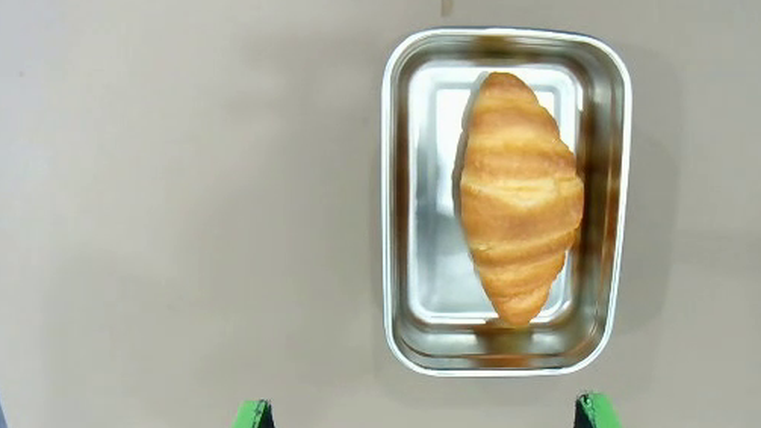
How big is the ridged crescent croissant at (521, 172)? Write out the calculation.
Actual size ≈ 14.0 cm
Edges: (521, 82), (521, 325)
Size in pixels = 325 − 82 = 243 px
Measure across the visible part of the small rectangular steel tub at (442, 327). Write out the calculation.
Actual size ≈ 13.1 cm
Edges: (381, 200), (623, 204)
Size in pixels = √((623 − 381)² + (204 − 200)²) = 242 px
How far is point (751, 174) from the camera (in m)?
0.315
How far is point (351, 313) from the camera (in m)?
0.348
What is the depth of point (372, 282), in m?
0.343
